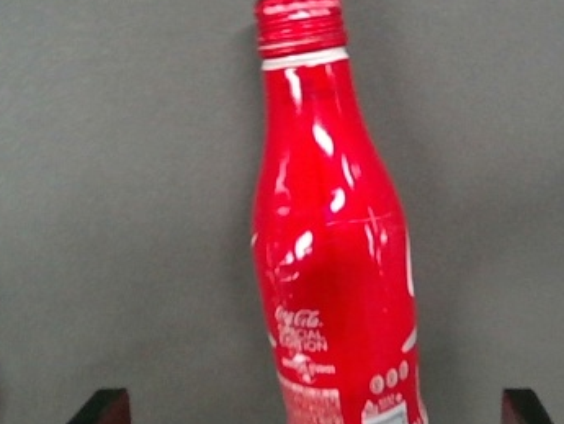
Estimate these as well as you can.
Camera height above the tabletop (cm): 22.7
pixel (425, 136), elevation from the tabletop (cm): 0.0
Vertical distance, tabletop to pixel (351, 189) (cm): 4.1
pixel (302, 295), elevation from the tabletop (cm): 4.4
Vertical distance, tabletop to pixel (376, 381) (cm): 4.5
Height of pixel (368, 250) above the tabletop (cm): 4.4
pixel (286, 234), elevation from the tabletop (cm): 4.1
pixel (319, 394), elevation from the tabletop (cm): 4.4
